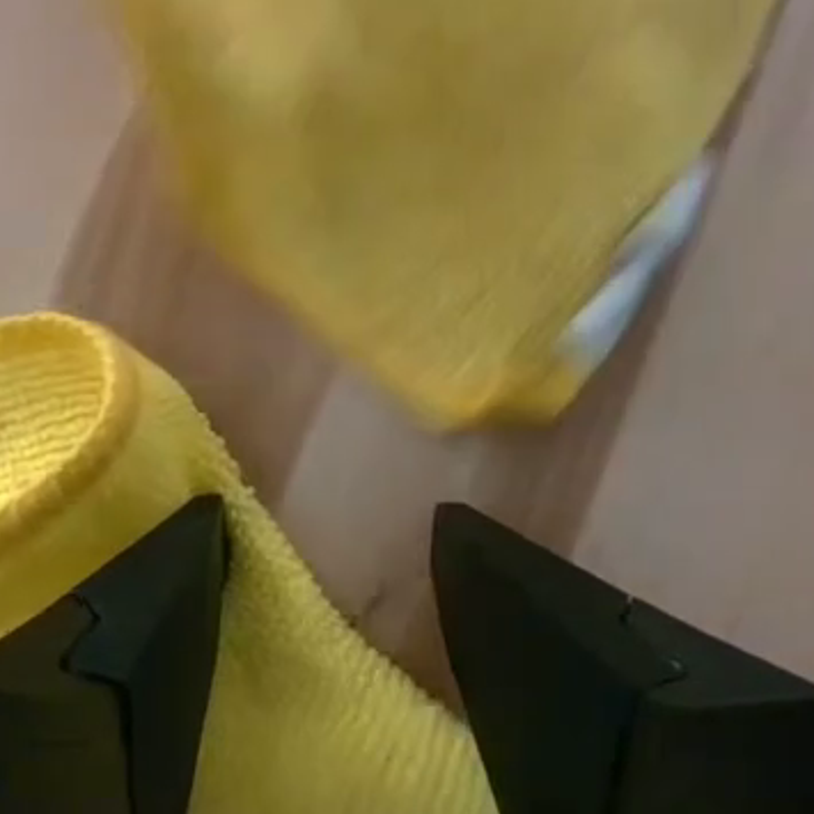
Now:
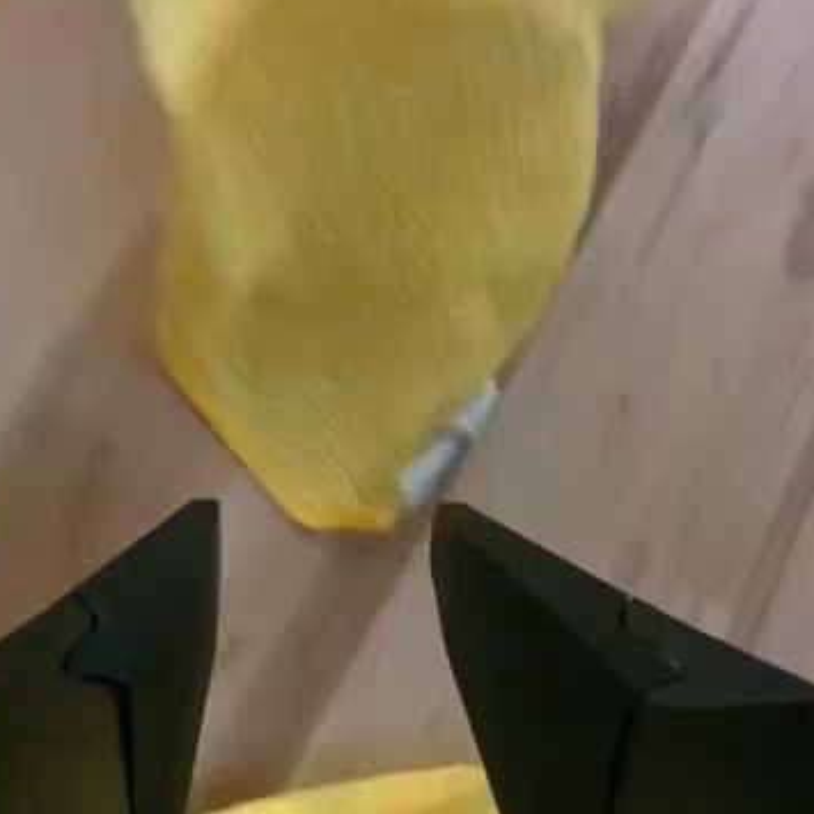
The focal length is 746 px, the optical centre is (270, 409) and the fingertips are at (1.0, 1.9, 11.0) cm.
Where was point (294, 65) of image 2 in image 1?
out of view
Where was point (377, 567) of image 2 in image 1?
[576, 437]
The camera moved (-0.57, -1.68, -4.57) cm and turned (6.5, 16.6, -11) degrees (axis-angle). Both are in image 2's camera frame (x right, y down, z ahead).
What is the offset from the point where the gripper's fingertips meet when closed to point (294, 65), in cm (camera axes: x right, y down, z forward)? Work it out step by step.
In image 1: out of view, so can't triangulate
Estimated depth: about 10.9 cm
Right of the camera = (x - centre x) * depth / focal length = (294 - 270) * 10.9 / 746 = 0.4 cm
Down from the camera = (y - centre y) * depth / focal length = (65 - 409) * 10.9 / 746 = -5.0 cm
From the fingertips = (right, down, depth) - fingertips = (0.4, -5.0, 10.9) - (1.0, 1.9, 11.0) = (-0.6, -6.9, -0.1) cm
Would closing now pinch that exact spot? no
